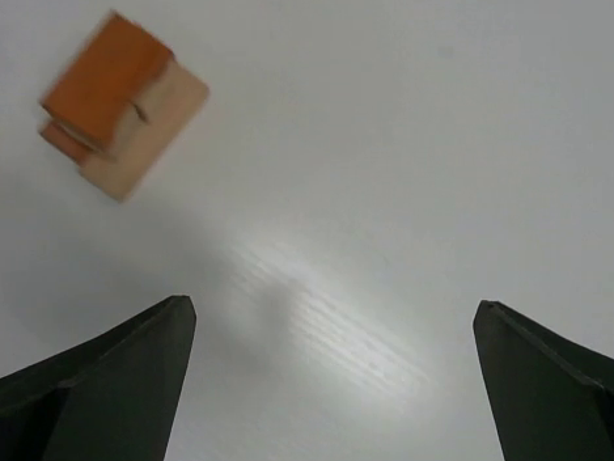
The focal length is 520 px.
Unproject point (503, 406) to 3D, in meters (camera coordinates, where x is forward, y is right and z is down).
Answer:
(0.119, 0.047, 0.042)

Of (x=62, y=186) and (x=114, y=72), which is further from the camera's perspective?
(x=62, y=186)

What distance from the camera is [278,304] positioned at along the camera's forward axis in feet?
1.096

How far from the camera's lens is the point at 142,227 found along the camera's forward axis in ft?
1.063

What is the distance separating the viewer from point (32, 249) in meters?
0.312

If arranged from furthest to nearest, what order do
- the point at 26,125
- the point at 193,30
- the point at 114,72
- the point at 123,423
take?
the point at 193,30, the point at 26,125, the point at 114,72, the point at 123,423

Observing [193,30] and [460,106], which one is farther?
[460,106]

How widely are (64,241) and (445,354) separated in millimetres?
256

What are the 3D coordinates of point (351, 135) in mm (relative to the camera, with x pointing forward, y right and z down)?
(353, 31, -65)

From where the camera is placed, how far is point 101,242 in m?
0.319

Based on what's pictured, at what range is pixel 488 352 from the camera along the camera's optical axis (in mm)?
131

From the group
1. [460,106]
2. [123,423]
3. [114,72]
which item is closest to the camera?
[123,423]

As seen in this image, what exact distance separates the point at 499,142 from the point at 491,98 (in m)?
0.033

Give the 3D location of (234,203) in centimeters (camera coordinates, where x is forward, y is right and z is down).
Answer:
(33.5, -4.6, -1.7)

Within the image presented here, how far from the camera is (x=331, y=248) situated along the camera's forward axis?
1.127 feet

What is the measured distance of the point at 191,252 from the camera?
0.328 metres

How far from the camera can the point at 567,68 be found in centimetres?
39.0

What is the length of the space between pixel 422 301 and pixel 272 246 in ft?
0.359

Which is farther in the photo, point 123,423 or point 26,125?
point 26,125

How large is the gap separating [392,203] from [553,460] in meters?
0.270

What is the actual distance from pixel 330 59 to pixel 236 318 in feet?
0.610

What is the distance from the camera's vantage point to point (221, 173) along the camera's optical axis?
336 millimetres

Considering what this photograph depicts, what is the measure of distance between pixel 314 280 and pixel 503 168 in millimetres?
163
